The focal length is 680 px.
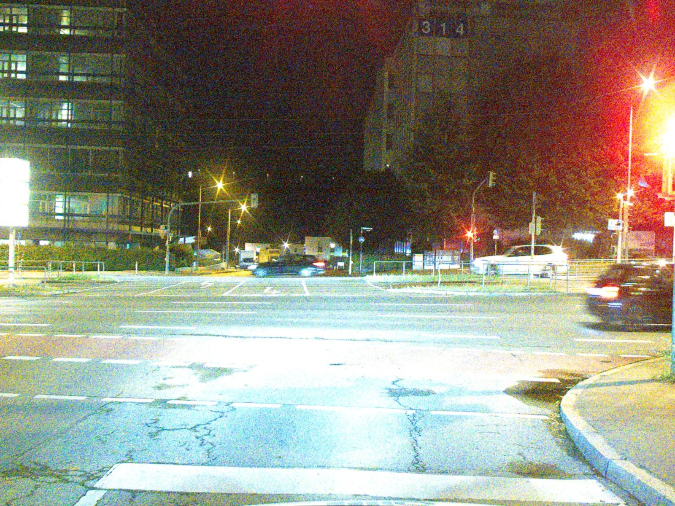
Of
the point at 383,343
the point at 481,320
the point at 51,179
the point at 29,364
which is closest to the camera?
the point at 29,364

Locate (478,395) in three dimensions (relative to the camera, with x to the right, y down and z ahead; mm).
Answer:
(1605, 1549, 7748)

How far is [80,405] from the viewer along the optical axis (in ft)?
22.3

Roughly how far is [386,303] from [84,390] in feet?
44.3

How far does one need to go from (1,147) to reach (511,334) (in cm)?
5664

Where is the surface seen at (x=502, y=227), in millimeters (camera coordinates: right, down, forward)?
(14081, -2082, 58099)

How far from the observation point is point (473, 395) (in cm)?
774

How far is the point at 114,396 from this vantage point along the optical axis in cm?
721

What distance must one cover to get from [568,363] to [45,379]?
728cm

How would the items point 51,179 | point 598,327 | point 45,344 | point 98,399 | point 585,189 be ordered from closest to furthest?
1. point 98,399
2. point 45,344
3. point 598,327
4. point 585,189
5. point 51,179

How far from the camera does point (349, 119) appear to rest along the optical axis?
27.5 metres

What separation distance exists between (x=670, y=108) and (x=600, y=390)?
4834 cm

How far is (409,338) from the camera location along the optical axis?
1270cm

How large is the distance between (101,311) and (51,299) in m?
5.81

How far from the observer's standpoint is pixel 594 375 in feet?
30.1

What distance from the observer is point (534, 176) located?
5216cm

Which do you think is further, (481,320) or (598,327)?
(481,320)

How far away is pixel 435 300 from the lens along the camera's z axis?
21452 mm

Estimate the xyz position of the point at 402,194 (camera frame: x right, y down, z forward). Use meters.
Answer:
(5.67, -4.89, 59.44)

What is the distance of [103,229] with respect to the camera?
59.3 metres

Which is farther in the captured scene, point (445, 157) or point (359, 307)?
point (445, 157)

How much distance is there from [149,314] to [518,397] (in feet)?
35.7

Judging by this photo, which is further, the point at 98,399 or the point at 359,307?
the point at 359,307
